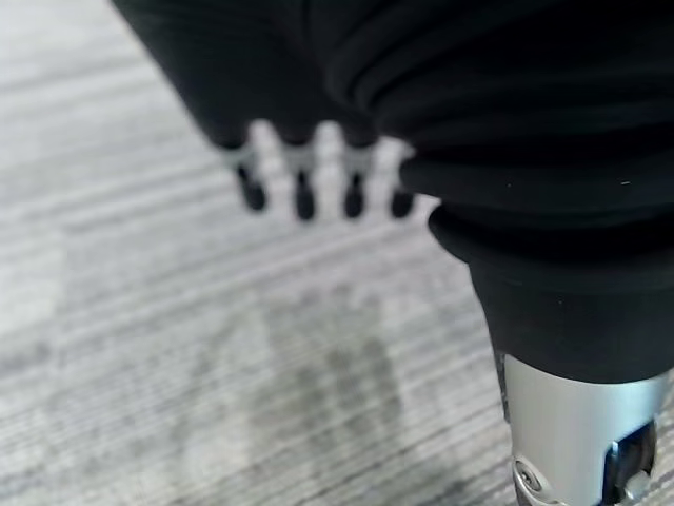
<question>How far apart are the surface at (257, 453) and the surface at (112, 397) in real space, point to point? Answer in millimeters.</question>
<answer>about 97 millimeters</answer>
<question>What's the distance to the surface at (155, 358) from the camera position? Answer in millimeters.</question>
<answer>about 214 millimeters</answer>
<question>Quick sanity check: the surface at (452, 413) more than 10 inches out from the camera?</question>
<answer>nope</answer>
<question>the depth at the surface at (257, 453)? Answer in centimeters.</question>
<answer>about 18.4 centimeters</answer>
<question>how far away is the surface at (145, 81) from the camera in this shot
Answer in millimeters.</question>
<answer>about 430 millimeters</answer>
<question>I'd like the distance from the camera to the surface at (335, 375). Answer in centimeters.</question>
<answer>about 20.8 centimeters</answer>
